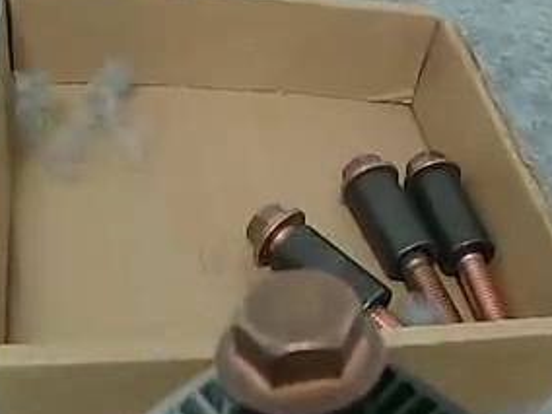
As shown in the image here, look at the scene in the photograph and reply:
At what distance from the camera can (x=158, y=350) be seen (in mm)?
221

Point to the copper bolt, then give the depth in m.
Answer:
(300, 341), 0.111 m

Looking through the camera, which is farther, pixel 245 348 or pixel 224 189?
pixel 224 189

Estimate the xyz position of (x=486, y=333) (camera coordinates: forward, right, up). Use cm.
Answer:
(23.9, 5.9, -3.5)

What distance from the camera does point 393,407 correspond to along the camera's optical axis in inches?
4.37

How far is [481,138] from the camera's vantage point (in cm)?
31.4

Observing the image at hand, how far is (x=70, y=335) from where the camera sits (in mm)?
268

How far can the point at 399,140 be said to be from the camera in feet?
1.145

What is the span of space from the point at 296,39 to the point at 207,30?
0.034 m

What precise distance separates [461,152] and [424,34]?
0.175 ft

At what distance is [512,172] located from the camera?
293 mm

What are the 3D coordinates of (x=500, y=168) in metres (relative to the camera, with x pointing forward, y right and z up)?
(0.300, 0.078, 0.014)

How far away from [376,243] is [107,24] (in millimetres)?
126

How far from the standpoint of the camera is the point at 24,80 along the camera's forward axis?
337 millimetres

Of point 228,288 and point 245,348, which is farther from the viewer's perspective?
point 228,288

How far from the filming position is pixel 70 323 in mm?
271

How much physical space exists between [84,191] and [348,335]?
214 mm
